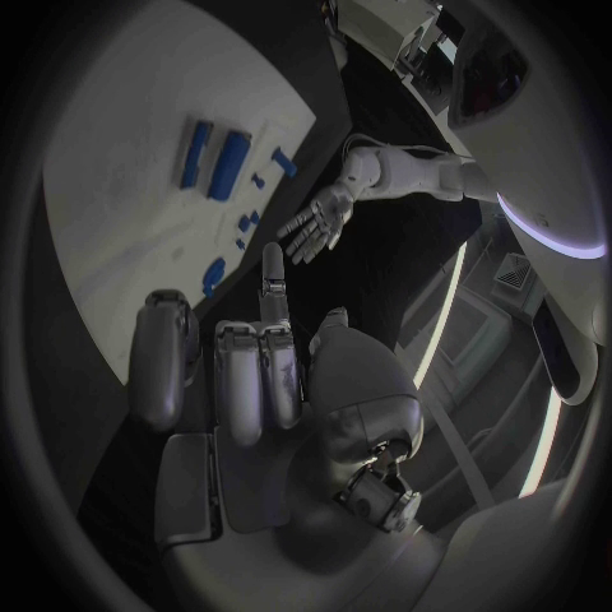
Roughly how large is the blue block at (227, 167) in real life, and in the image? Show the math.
Real span ≈ 6.7 cm
Endpoints: (215, 199), (241, 133)
Span in the image = √((241 - 215)² + (199 - 133)²) = 71 px
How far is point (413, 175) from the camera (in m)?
0.37
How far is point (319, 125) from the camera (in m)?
0.32
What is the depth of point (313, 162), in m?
0.49
